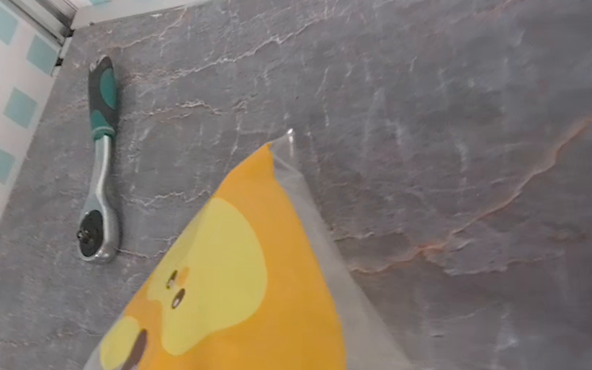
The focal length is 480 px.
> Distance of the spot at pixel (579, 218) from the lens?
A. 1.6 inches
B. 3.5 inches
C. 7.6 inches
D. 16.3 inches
C
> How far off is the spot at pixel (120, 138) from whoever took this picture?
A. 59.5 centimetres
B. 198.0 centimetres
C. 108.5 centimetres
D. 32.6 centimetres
D
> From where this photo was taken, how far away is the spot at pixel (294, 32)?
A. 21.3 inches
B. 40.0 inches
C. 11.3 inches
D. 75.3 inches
C
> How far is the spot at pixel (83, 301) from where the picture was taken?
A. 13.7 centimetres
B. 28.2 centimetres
B
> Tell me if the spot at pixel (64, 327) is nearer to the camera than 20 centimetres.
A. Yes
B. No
B
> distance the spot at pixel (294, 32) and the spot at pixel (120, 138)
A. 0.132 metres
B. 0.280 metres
A
